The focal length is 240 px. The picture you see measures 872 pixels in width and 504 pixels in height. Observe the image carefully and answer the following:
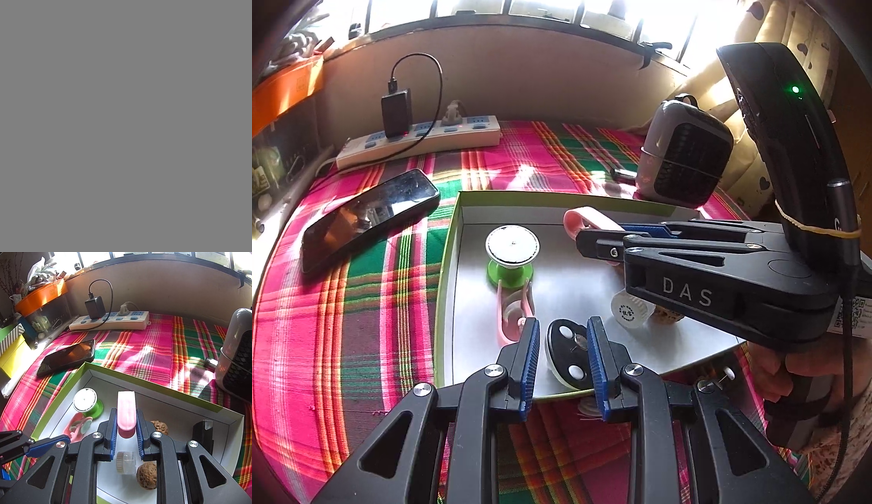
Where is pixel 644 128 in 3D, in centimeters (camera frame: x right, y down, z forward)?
(19.2, -31.4, 47.0)

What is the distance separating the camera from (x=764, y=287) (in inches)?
1.82

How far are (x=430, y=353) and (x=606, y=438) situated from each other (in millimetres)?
119

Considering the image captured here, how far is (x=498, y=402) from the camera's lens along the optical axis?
2.63 inches

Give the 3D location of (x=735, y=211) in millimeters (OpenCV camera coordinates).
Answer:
(332, -100, 360)

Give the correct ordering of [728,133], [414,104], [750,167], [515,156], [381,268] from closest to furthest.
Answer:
[381,268] < [728,133] < [515,156] < [414,104] < [750,167]

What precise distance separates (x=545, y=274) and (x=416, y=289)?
97mm

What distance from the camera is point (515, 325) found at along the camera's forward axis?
13.6cm

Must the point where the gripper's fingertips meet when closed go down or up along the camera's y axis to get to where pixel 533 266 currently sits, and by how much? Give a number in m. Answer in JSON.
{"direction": "up", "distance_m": 0.032}

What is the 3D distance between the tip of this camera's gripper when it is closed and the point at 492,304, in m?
0.052

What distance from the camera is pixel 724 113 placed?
367 millimetres

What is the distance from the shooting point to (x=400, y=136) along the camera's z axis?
24.3cm

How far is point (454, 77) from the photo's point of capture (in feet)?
1.003

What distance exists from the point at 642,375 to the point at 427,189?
0.763 ft

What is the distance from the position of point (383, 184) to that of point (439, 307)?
188 millimetres

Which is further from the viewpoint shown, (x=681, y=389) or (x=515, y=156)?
(x=515, y=156)

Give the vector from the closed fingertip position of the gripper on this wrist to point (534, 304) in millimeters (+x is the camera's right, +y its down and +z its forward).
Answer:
(-18, -7, 28)

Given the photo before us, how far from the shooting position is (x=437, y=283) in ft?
0.509

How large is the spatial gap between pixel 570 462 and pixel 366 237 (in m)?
0.229

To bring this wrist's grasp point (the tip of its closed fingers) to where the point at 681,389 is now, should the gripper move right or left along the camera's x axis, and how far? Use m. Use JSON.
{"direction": "right", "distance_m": 0.043}

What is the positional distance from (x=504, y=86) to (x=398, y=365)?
466mm

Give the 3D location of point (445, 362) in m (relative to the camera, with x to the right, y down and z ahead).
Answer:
(-0.061, 0.052, 0.106)

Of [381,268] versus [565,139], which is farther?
[565,139]

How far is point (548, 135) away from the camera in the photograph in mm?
359

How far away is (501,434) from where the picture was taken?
105mm

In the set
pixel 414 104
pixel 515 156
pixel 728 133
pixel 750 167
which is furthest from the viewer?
pixel 750 167
